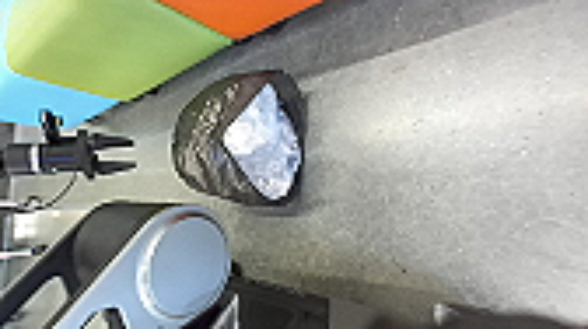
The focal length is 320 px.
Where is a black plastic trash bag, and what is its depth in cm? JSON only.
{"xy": [239, 127], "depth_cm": 61.2}
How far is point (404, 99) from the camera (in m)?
0.636
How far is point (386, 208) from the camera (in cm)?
63.3
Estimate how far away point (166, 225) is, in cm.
33.5
